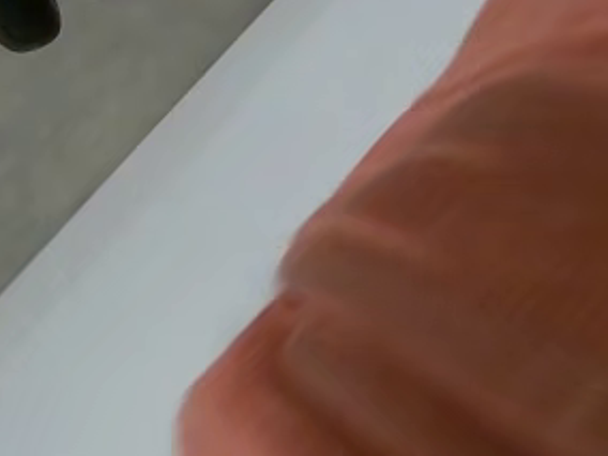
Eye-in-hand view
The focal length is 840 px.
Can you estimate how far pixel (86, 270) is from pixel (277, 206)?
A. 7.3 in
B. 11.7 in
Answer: A.
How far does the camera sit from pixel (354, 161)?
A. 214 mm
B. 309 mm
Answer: B.
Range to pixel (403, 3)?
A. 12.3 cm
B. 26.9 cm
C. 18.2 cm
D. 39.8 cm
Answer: D.
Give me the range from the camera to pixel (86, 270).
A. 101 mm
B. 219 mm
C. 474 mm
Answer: C.
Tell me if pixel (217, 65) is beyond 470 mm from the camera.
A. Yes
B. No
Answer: A.
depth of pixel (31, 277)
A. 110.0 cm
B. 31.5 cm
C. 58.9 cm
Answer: C.
